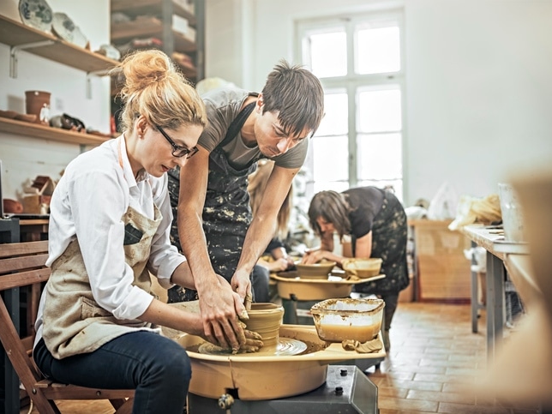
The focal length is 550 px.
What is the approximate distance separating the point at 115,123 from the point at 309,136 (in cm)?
298

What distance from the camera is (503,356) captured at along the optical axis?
86 cm

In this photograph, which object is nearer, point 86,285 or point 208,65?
point 86,285

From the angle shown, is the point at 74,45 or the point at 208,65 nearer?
the point at 74,45

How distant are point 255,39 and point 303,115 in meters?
4.70

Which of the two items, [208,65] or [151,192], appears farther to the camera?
[208,65]

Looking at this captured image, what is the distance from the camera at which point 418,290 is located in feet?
16.9

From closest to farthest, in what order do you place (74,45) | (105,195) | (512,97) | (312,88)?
1. (105,195)
2. (312,88)
3. (74,45)
4. (512,97)

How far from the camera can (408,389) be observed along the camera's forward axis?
2.60 metres

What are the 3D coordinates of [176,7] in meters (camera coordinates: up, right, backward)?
(1.98, -0.99, -5.53)

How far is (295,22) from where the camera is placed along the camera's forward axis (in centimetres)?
610

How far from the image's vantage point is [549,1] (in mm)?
5195

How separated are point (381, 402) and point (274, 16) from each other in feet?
15.3

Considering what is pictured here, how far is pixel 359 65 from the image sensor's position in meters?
5.97

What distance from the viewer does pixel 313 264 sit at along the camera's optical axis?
2.94m

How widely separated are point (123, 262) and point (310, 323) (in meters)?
1.70

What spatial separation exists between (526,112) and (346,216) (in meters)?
3.06

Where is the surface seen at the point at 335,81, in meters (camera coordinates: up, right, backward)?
(1.37, 0.65, -6.04)

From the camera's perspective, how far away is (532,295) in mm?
863

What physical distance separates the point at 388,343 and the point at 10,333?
2.27 metres

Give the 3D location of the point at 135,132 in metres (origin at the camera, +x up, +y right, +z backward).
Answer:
(0.19, -0.36, -1.41)

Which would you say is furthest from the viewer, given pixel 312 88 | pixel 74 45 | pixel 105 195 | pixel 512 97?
pixel 512 97

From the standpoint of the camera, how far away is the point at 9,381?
1886 mm
